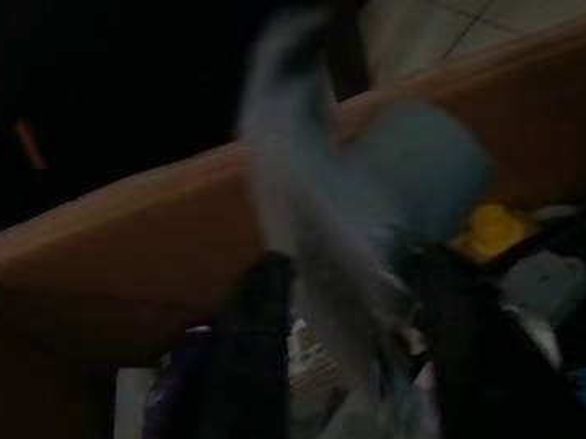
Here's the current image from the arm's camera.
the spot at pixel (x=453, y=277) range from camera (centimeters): 9.1
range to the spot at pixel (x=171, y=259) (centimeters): 27.3
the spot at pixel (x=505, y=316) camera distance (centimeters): 8.6
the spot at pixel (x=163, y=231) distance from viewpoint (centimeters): 25.8
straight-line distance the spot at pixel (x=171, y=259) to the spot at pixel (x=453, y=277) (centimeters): 19.5
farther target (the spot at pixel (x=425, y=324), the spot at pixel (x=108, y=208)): spot at pixel (x=108, y=208)
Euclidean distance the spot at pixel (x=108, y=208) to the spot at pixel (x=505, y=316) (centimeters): 18.8
